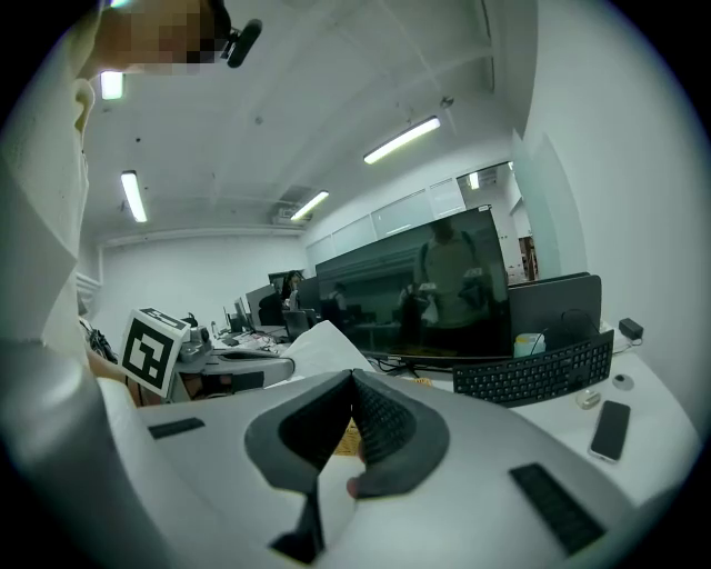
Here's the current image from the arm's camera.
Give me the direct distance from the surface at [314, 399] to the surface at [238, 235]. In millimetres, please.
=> approximately 4613 millimetres
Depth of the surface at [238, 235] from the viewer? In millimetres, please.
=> approximately 3483 millimetres
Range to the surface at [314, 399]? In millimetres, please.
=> approximately 66 millimetres
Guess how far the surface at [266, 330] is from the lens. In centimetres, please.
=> approximately 115.0 centimetres
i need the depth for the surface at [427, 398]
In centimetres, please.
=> approximately 6.3 centimetres
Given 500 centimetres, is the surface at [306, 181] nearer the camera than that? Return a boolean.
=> true
